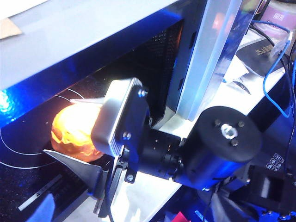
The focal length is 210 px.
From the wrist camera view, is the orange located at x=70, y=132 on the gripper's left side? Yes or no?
Yes
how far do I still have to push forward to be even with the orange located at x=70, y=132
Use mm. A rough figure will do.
135
